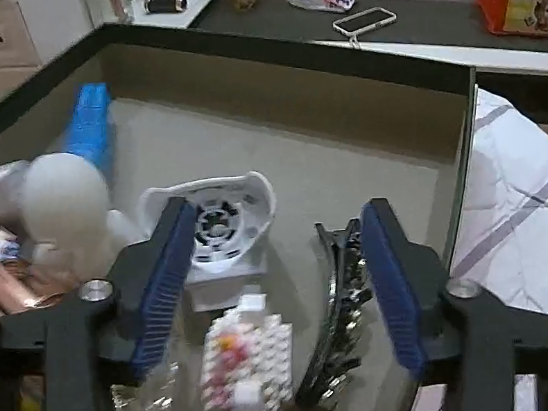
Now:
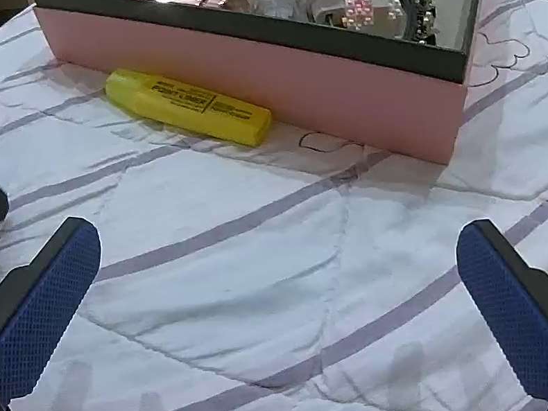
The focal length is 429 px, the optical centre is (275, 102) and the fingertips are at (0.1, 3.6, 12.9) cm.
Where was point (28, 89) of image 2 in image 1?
out of view
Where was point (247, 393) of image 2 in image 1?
out of view
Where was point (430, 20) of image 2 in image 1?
[359, 324]
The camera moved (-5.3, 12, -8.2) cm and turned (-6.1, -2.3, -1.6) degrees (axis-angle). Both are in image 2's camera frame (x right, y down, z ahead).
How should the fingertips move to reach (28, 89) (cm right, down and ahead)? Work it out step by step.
In image 1: out of view, so can't triangulate
Estimated depth ≈ 26.3 cm
Right of the camera ≈ -17.1 cm
Down from the camera ≈ -0.9 cm
Offset = (right, down, depth) - fingertips = (-17.1, -0.9, 26.3) - (0.1, 3.6, 12.9) = (-17.2, -4.5, 13.4) cm
Would closing now pinch that exact spot? no
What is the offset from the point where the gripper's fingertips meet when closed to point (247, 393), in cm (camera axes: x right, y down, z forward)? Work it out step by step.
In image 1: out of view, so can't triangulate
Estimated depth ≈ 11.6 cm
Right of the camera ≈ -0.9 cm
Down from the camera ≈ 9.5 cm
Offset = (right, down, depth) - fingertips = (-0.9, 9.5, 11.6) - (0.1, 3.6, 12.9) = (-1.0, 5.9, -1.3) cm
Would closing now pinch that exact spot? no
